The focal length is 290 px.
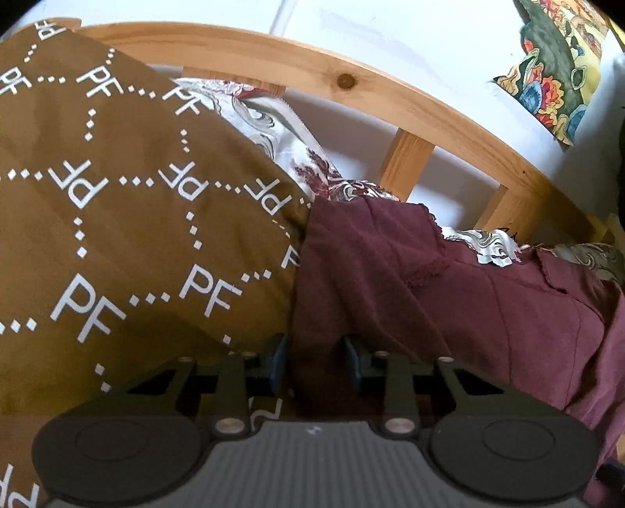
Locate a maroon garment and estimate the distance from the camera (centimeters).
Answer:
(449, 296), 20.3 centimeters

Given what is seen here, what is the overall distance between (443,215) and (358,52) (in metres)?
0.274

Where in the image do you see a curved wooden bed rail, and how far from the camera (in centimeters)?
(351, 74), 26.0 centimeters

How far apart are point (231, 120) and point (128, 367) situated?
8.53 inches

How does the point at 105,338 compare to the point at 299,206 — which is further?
the point at 299,206

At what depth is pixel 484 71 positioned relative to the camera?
11.77 inches

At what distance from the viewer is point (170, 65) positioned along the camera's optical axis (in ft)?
0.751

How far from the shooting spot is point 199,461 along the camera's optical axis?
1.83 inches

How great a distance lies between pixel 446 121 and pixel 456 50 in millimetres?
137

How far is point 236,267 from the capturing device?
0.174 metres

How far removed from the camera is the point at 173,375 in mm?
81

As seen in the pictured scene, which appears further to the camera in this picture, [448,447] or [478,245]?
[478,245]

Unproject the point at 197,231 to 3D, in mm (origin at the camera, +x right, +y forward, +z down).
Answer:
(-73, 166, -25)

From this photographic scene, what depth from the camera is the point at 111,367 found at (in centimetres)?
10.7

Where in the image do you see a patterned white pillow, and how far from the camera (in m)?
[273,129], 0.262 m

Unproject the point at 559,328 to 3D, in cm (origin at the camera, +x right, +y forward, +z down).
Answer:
(25.2, 21.6, 5.9)

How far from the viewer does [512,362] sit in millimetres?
187

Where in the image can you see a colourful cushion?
[554,66]

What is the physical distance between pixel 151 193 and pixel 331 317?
13.1 cm

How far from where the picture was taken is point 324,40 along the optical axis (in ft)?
0.924
